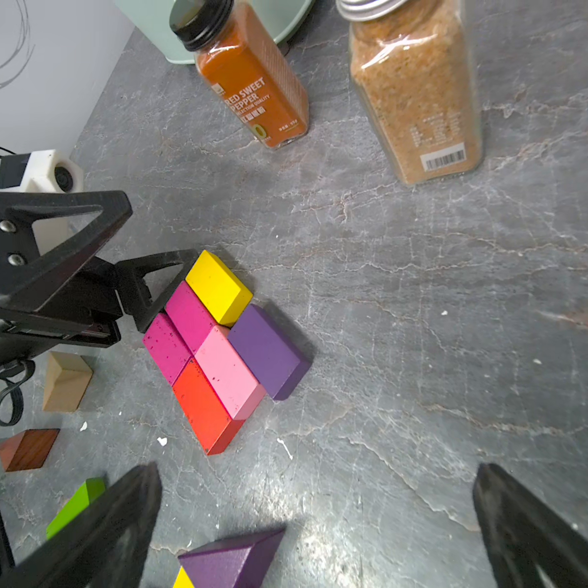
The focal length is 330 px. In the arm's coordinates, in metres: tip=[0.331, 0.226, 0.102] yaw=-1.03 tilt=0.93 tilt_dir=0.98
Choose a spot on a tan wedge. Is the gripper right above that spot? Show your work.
Tan wedge: at (65, 381)
Where the gripper would land: (407, 456)
Error right in the picture ≈ -0.316 m
Error up in the picture ≈ 0.047 m
Picture right, in the arm's axes = (cos(yaw), sin(yaw)) = (cos(-1.03), sin(-1.03)) = (0.515, -0.857)
Picture up, in the arm's axes = (-sin(yaw), cos(yaw)) = (0.857, 0.515)
Move = error right × picture right + error up × picture up = -0.316 × (0.515, -0.857) + 0.047 × (0.857, 0.515) = (-0.122, 0.295) m
New position = tip + move = (0.331, 0.226) + (-0.122, 0.295) = (0.209, 0.521) m
Distance to move = √((-0.122)² + 0.295²) = 0.319 m
Lined up (within 0.02 m)? 0.319 ≥ 0.02, so no
